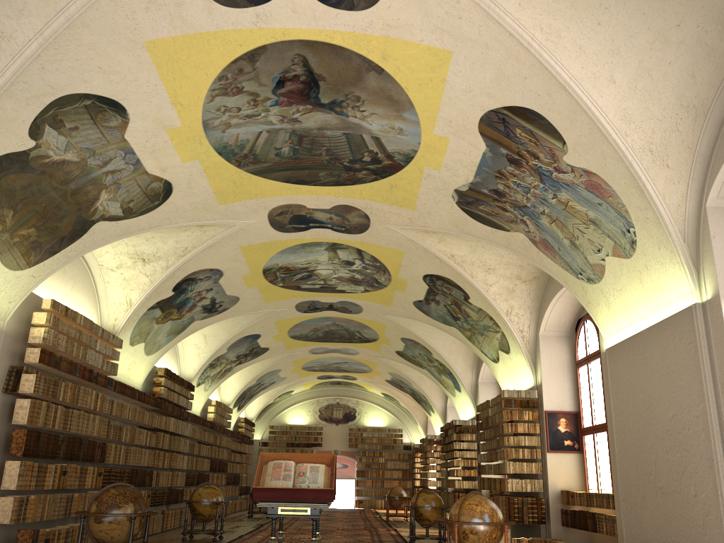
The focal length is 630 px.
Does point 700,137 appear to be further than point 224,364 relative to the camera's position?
No

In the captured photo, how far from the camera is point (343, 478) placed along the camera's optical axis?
4201cm

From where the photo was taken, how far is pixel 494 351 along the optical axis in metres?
18.3

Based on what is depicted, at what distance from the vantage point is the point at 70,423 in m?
13.0

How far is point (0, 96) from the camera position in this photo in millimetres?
8339

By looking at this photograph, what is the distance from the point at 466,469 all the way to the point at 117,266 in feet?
52.6

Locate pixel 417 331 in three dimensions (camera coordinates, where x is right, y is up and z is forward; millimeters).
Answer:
(2025, -1723, 22877)

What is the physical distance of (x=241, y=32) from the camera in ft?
28.6

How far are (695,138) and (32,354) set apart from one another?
1165 cm

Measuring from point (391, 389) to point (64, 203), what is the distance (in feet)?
94.1

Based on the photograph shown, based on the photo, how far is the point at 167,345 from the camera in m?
19.4

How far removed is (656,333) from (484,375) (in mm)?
13974

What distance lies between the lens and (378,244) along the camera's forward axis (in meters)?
16.1

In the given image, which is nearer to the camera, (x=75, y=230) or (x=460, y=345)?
(x=75, y=230)

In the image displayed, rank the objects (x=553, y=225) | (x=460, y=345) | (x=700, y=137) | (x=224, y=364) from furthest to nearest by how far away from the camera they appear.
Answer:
(x=224, y=364)
(x=460, y=345)
(x=553, y=225)
(x=700, y=137)

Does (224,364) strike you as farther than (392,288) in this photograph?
Yes

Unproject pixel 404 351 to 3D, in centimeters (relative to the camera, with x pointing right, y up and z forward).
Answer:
(178, -286, 2651)

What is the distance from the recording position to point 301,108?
10.5m

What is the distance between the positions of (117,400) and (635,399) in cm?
1313

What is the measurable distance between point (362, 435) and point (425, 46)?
33.4 meters

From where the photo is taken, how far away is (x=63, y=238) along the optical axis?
38.4ft

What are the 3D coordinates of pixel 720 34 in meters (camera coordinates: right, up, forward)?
(4.22, 2.94, 7.37)

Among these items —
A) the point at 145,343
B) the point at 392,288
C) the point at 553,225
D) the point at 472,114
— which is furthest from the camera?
the point at 392,288
